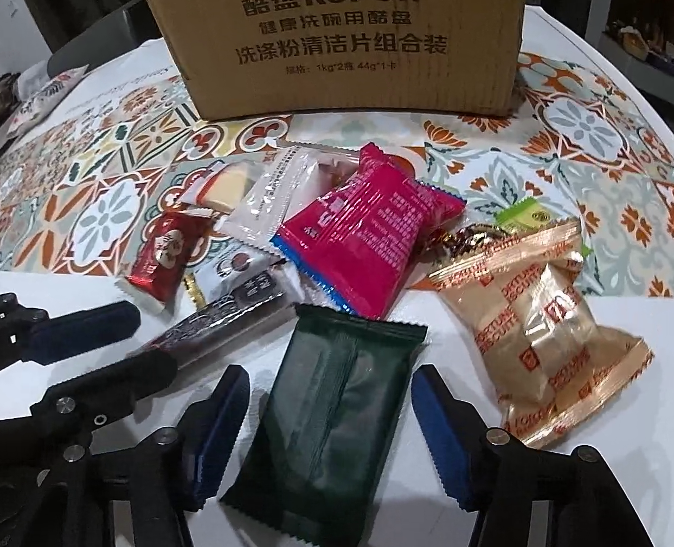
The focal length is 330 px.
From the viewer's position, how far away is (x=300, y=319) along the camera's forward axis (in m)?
0.131

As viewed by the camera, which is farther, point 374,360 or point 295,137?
point 295,137

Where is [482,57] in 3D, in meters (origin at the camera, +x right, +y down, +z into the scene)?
(0.087, -0.130, 0.155)

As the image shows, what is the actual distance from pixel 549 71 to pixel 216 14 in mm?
296

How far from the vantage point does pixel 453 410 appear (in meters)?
0.085

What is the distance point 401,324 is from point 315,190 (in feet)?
0.234

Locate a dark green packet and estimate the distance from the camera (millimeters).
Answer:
(330, 428), 108 millimeters

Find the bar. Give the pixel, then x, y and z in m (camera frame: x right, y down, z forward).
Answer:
[222, 314], at (-0.048, 0.017, 0.133)

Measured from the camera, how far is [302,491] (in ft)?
0.320

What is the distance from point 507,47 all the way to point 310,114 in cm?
14.3

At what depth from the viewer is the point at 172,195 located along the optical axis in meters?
0.200

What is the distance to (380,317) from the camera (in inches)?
5.17

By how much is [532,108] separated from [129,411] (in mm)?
303

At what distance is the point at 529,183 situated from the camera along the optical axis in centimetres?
16.4

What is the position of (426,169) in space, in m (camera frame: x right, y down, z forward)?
(0.050, -0.058, 0.178)

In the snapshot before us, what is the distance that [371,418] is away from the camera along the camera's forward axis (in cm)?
10.9

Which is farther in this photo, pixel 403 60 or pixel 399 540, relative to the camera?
pixel 403 60

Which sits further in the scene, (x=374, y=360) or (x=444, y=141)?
(x=444, y=141)

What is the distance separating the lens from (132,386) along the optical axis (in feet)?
0.311
